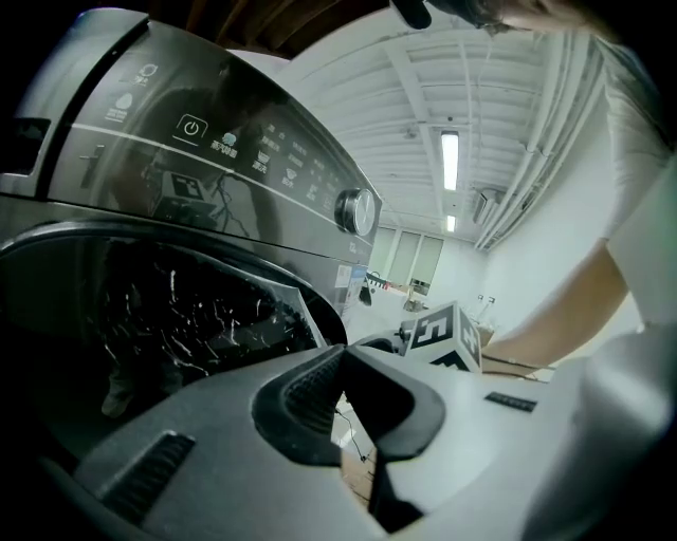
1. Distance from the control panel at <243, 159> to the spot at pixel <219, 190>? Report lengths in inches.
1.1 in
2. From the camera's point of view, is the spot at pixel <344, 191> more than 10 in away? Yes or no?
no
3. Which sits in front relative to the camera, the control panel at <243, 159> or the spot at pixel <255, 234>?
the control panel at <243, 159>
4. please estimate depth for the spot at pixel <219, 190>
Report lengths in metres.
0.085 m
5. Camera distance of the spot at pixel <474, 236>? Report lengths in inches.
163.6 in
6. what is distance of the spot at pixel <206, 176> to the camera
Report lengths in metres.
0.075 m
